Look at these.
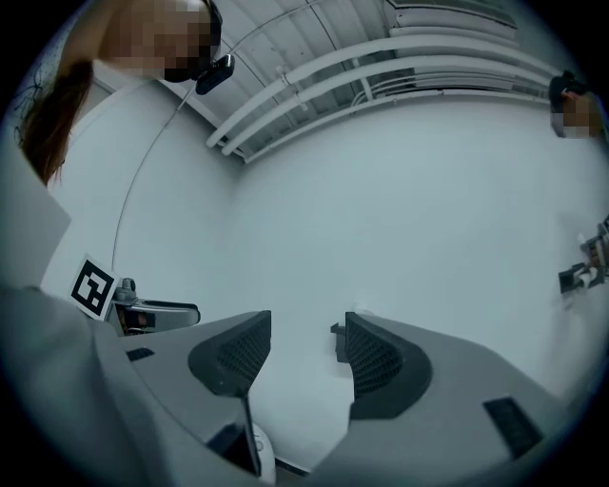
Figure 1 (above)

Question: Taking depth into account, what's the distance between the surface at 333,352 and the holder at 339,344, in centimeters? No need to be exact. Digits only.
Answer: 13

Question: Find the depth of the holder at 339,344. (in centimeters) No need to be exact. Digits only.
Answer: 43

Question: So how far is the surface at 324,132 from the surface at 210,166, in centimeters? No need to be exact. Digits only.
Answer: 114

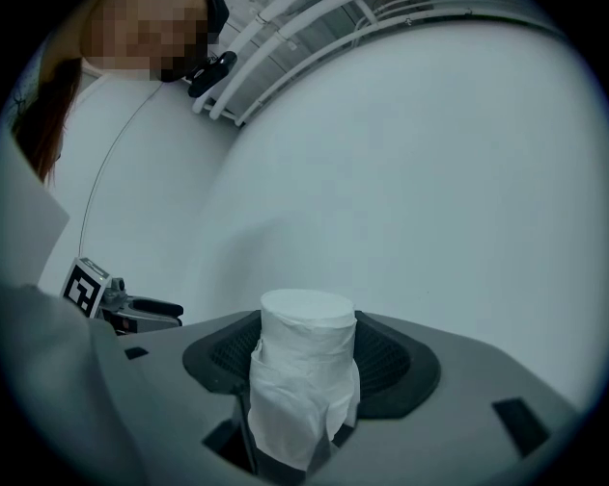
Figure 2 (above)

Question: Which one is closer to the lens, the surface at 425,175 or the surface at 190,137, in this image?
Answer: surface at 425,175

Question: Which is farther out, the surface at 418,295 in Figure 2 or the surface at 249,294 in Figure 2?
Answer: surface at 249,294 in Figure 2

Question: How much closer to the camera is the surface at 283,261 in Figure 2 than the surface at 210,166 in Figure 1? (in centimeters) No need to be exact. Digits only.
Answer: 95

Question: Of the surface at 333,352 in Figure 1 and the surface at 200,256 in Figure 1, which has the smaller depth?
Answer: surface at 333,352 in Figure 1

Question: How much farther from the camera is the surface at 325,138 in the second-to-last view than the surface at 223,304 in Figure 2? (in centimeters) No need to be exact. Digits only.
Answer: 67

